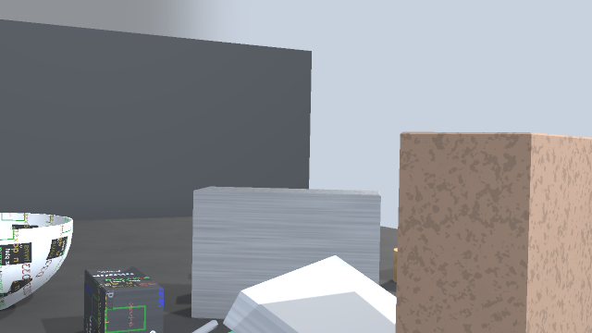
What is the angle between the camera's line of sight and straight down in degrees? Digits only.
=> 89
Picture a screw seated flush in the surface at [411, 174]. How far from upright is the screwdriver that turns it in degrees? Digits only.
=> 90
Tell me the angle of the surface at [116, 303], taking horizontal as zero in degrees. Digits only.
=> 90
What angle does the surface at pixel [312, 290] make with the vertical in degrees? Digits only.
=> 60
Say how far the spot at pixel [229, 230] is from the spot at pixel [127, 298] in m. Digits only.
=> 0.126
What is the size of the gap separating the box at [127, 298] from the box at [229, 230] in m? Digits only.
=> 0.047
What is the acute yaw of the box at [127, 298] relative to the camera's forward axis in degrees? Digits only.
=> 25
